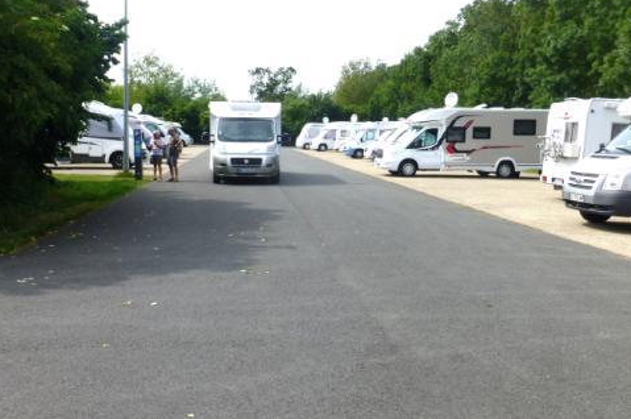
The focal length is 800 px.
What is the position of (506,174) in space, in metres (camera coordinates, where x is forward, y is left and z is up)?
(31.82, -7.61, 1.39)

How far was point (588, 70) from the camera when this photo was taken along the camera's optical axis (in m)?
42.2

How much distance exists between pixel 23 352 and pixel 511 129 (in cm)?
2729

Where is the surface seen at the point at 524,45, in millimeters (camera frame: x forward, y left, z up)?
(49415, -12948, 10142)

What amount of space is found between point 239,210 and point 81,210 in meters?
3.34

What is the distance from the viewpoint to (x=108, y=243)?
1212 centimetres

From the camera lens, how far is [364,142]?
51465 mm

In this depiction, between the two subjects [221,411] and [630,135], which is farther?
[630,135]

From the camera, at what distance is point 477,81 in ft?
176

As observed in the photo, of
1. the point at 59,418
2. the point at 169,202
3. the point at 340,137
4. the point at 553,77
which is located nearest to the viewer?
the point at 59,418

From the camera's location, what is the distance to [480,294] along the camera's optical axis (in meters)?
8.53

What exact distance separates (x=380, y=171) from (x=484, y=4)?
30.7m

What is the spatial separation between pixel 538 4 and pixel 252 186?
37936 mm

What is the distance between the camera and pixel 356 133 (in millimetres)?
53964

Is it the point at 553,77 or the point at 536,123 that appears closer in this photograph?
the point at 536,123

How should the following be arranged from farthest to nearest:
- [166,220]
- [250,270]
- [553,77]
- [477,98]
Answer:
[477,98], [553,77], [166,220], [250,270]

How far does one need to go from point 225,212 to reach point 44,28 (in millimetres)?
5977

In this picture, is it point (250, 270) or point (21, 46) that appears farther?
point (21, 46)

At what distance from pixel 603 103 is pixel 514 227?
21.8 ft

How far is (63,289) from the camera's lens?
335 inches

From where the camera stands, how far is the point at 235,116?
26327mm

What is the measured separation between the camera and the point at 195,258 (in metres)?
10.7

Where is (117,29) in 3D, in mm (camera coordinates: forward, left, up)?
(17249, 4291, 3904)
